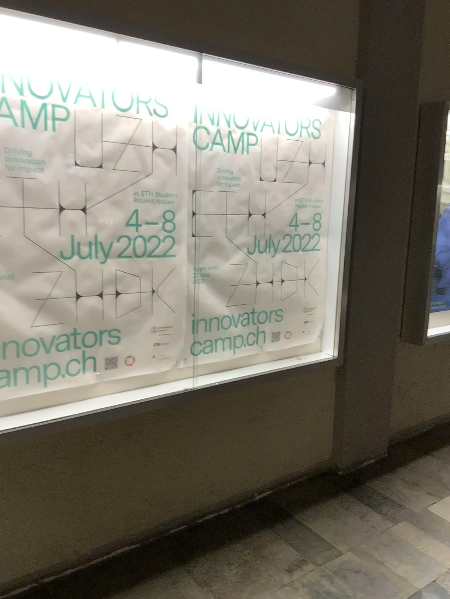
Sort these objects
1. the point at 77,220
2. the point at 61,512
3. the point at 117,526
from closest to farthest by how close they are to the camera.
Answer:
the point at 77,220
the point at 61,512
the point at 117,526

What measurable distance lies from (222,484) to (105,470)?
0.69 metres

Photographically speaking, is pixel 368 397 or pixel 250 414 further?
pixel 368 397

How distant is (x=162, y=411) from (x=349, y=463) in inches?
56.2

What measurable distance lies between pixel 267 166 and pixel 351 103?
567 millimetres

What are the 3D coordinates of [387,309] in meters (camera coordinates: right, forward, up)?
(0.97, 2.97, -0.10)

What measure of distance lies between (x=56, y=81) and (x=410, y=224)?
226 cm

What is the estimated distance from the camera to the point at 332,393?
297 centimetres

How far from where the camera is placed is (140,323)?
2.13m

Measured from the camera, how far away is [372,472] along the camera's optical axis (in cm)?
303

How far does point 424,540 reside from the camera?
2414mm

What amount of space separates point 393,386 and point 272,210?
65.4 inches

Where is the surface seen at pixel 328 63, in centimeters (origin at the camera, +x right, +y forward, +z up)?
(53, 255, 117)

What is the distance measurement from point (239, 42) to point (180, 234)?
901 mm

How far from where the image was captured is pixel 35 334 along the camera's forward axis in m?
1.88

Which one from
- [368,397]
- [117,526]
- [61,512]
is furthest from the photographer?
[368,397]

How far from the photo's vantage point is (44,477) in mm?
2018

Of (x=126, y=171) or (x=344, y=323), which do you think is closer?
(x=126, y=171)

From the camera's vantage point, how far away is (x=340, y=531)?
97.4 inches

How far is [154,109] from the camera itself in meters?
2.02

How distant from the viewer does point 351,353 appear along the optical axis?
2.95 metres

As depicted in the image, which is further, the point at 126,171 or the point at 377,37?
the point at 377,37

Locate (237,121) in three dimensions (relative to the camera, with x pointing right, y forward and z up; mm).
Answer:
(57, 2256, 775)
